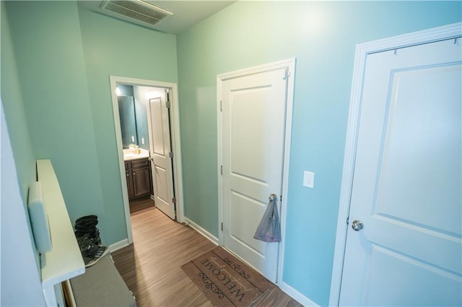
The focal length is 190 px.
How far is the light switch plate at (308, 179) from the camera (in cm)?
151.9
